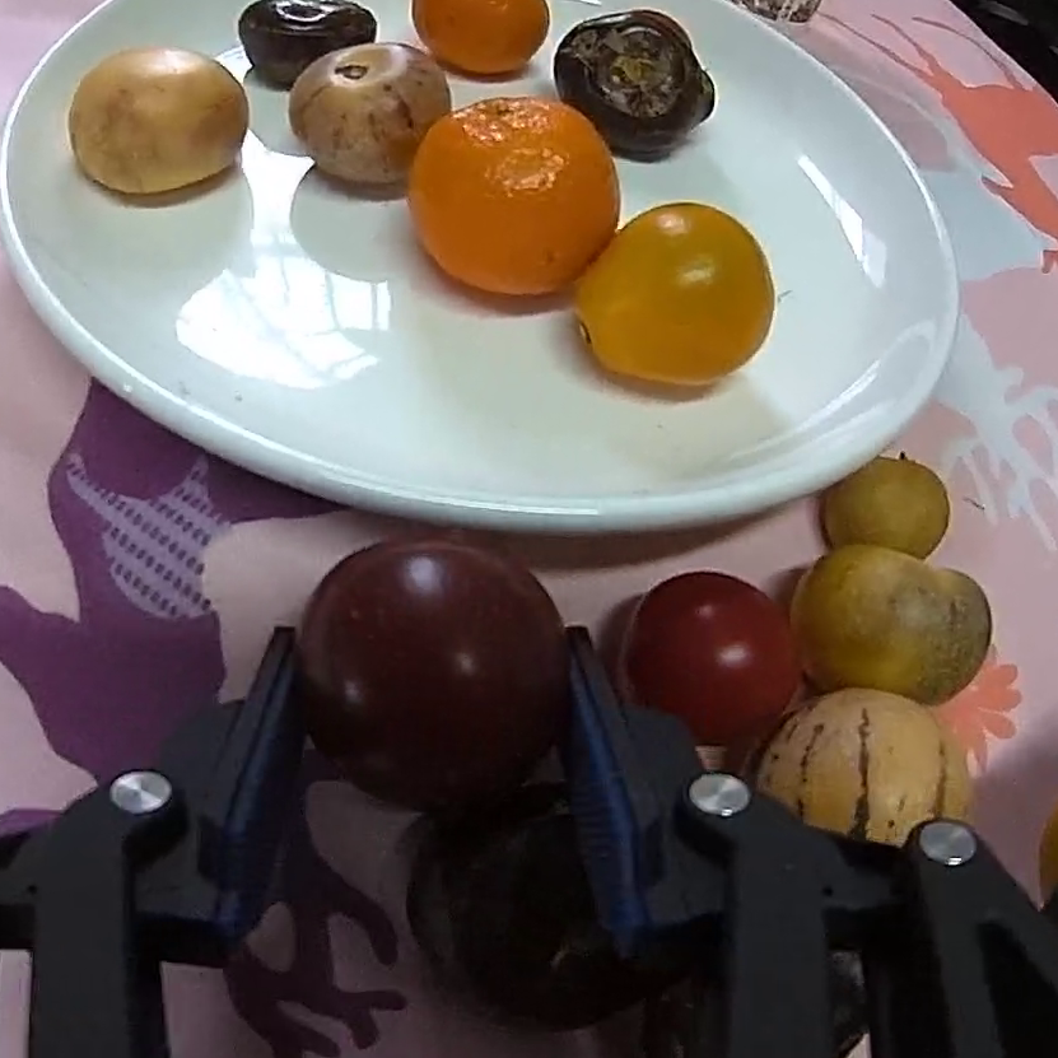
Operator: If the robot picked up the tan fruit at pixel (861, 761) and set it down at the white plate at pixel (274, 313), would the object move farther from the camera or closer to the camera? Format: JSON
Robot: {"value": "farther"}
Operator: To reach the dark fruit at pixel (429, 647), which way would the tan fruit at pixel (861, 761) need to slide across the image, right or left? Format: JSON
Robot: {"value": "left"}
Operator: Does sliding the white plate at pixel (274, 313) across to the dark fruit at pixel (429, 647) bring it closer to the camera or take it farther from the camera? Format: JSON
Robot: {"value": "closer"}
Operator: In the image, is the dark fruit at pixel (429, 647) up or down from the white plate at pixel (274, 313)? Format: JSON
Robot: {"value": "down"}
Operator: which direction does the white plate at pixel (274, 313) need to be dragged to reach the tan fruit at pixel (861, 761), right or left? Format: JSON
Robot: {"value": "right"}
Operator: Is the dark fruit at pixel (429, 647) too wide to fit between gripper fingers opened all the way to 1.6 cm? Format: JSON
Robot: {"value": true}
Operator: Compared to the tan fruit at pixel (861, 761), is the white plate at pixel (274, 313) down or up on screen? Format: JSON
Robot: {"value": "up"}
